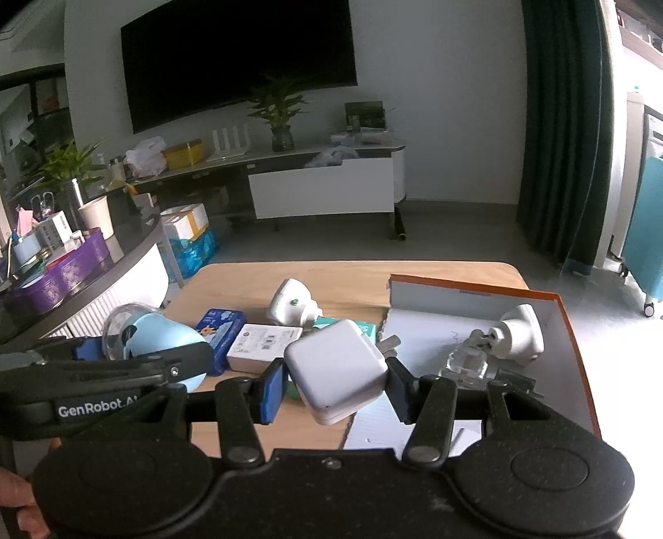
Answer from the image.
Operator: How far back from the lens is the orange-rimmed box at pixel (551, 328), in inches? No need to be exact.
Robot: 12 inches
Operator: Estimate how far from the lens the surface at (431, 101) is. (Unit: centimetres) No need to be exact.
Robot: 122 centimetres
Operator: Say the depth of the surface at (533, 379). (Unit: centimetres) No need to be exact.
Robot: 27 centimetres
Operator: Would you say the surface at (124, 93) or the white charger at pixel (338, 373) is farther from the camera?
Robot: the surface at (124, 93)
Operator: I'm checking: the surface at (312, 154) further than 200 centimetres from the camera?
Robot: no
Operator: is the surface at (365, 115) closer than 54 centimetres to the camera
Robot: no
